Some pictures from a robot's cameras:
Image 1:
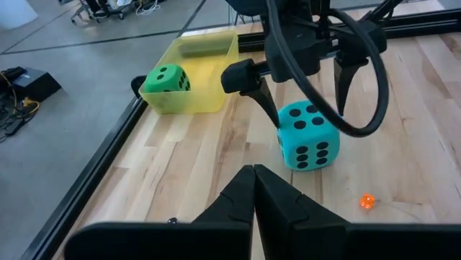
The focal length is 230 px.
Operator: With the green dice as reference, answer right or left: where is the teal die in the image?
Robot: right
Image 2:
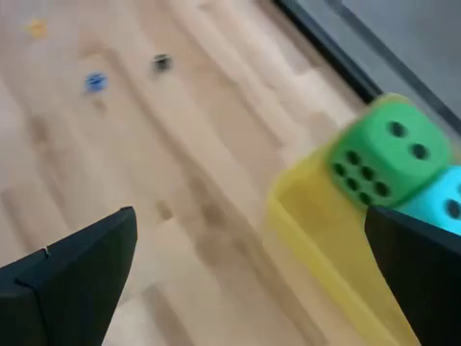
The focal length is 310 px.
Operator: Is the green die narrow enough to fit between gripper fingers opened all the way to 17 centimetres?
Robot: yep
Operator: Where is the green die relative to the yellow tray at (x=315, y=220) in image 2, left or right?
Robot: right
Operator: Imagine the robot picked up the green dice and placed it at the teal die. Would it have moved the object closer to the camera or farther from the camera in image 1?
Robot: closer
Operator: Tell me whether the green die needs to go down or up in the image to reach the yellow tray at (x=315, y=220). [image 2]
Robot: down
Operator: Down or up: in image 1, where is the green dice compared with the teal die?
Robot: up
